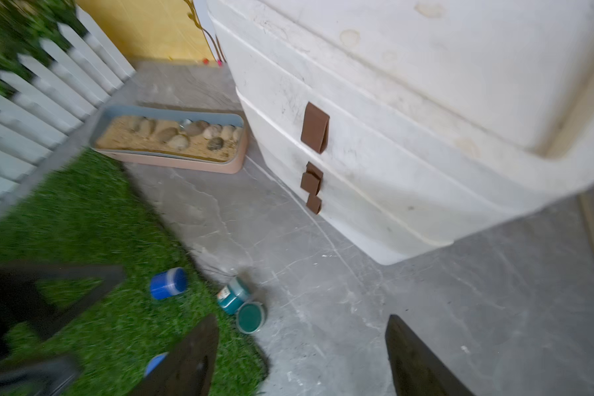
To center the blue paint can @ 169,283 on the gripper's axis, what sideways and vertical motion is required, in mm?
175 millimeters left / 142 millimeters down.
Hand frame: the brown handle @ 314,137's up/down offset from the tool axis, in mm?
48 millimeters up.
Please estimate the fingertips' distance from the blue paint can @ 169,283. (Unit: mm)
274 millimeters.
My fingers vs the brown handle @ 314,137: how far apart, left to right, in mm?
12 millimeters right.
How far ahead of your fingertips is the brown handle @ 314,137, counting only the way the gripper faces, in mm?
121 millimeters.
